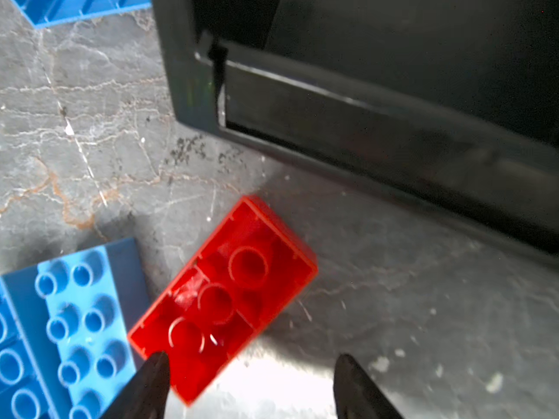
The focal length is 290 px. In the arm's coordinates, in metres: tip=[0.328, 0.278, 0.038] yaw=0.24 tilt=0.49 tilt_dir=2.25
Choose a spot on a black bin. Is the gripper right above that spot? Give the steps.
Black bin: at (394, 121)
Where the gripper would land: (262, 333)
Gap right in the picture ~ 0.038 m
Gap up in the picture ~ 0.067 m
Picture right, in the arm's axes = (cos(yaw), sin(yaw)) = (cos(0.24), sin(0.24)) = (0.971, 0.238)
Picture up, in the arm's axes = (-sin(yaw), cos(yaw)) = (-0.238, 0.971)
Move = gap right * picture right + gap up * picture up = 0.038 * (0.971, 0.238) + 0.067 * (-0.238, 0.971) = (0.021, 0.074) m
Goal = tip + move = (0.328, 0.278) + (0.021, 0.074) = (0.349, 0.352) m
Distance to move = sqrt(0.021**2 + 0.074**2) = 0.077 m
Lined up (within 0.02 m)? 0.077 >= 0.02, so no
